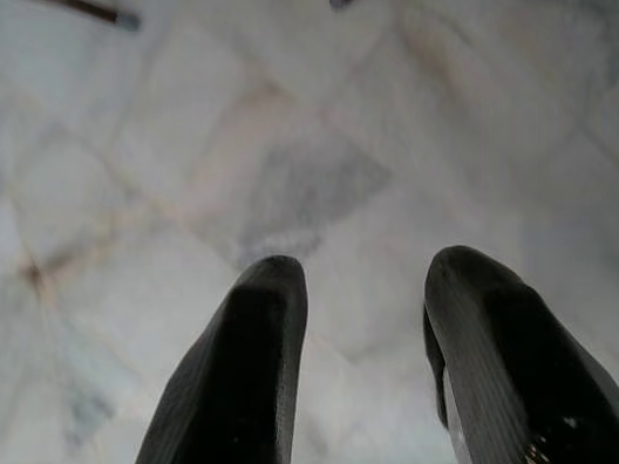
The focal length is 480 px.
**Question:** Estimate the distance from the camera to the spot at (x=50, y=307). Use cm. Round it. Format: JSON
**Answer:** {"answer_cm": 83}

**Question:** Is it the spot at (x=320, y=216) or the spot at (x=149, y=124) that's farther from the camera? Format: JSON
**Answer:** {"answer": "spot at (x=149, y=124)"}

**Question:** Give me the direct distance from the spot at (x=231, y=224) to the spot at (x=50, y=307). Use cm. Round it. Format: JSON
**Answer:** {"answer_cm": 36}

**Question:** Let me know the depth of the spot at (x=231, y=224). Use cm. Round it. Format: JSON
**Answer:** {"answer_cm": 73}

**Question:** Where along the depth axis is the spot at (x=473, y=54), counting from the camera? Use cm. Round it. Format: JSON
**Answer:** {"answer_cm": 65}

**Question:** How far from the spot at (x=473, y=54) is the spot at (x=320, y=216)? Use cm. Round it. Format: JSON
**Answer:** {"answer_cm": 31}

